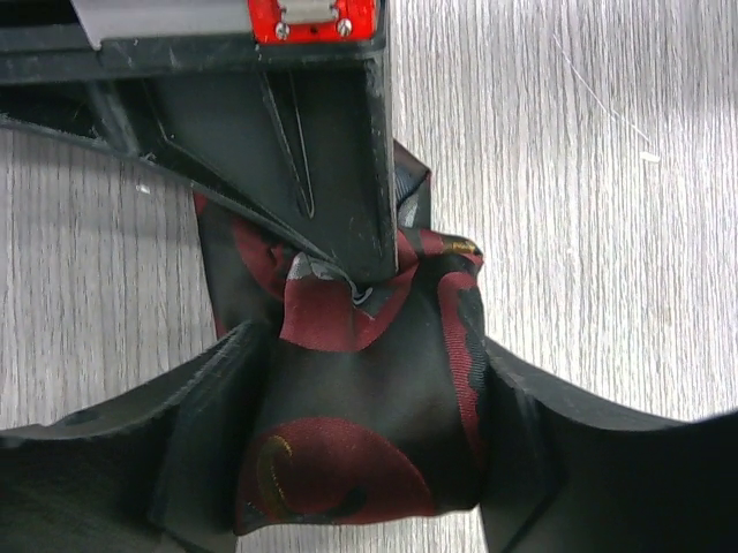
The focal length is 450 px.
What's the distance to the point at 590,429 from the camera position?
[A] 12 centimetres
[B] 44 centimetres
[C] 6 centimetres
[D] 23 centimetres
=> [C]
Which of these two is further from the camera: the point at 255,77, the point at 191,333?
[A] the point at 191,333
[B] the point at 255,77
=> [A]
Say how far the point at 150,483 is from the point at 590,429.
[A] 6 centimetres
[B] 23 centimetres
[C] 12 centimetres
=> [A]
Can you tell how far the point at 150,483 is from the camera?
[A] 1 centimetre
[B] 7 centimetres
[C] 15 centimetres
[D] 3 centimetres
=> [B]
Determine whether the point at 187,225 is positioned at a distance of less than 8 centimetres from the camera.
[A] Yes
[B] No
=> [B]
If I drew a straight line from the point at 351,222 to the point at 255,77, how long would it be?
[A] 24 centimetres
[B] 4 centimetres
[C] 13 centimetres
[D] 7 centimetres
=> [B]
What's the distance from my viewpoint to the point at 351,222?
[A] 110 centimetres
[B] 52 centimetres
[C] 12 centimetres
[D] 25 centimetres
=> [C]
